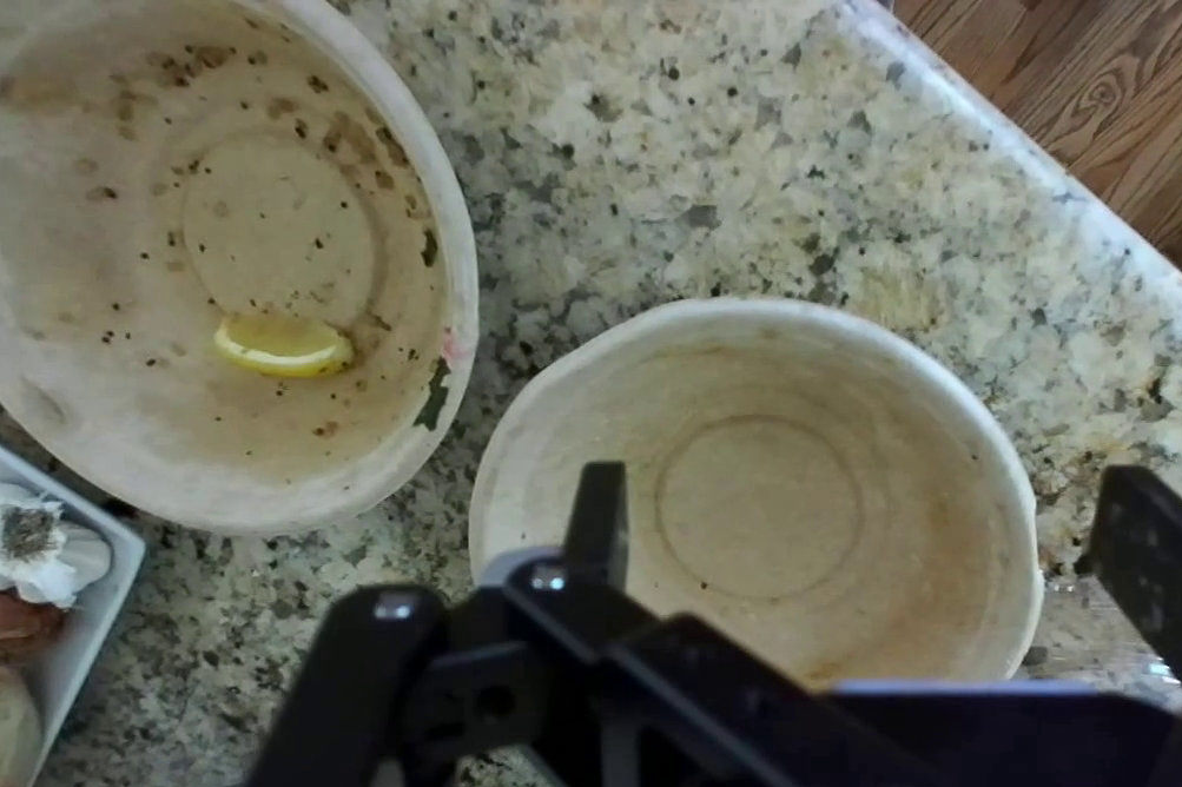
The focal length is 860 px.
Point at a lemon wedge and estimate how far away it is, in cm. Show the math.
Position in the image: (281, 345)
Endpoints: (214, 341), (353, 351)
Size in the image = √((353 - 214)² + (351 - 341)²) = 139 px
Real size ≈ 5.6 cm
Depth = focal length · real size / size in the image = 860 · 5.6 / 139 = 34.6 cm
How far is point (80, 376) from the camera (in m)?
0.35
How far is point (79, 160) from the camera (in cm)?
33.8
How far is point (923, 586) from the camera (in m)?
0.36
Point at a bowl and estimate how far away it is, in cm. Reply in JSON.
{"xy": [831, 493], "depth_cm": 35.9}
